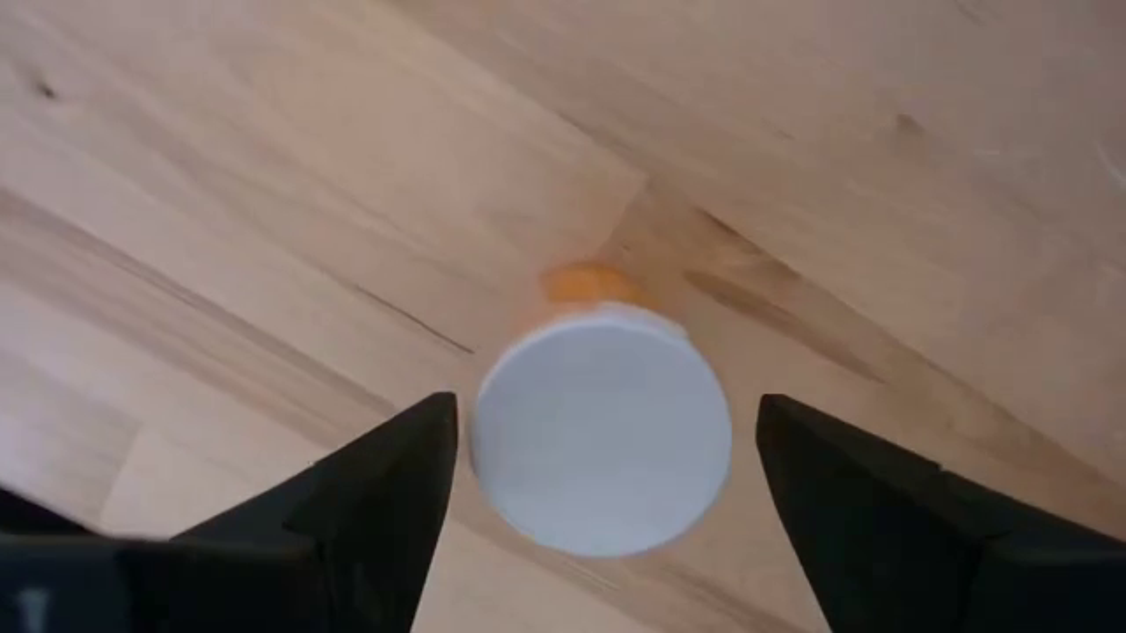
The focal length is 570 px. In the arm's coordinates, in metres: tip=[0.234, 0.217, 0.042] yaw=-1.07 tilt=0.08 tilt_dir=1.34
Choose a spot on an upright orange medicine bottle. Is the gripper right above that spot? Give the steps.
Upright orange medicine bottle: at (600, 422)
Spot straight below the gripper: (616, 415)
Error right in the image ~ -0.003 m
Error up in the image ~ 0.006 m
Image right, in the arm's axes = (cos(yaw), sin(yaw)) = (cos(-1.07), sin(-1.07)) = (0.480, -0.877)
Image up, in the arm's axes = (-sin(yaw), cos(yaw)) = (0.877, 0.480)
Move = error right * image right + error up * image up = -0.003 * (0.480, -0.877) + 0.006 * (0.877, 0.480) = (0.004, 0.006) m
New position = tip + move = (0.234, 0.217) + (0.004, 0.006) = (0.238, 0.223) m
Distance to move = sqrt(0.004**2 + 0.006**2) = 0.007 m
Lined up (within 0.02 m)? 0.007 < 0.02, so yes
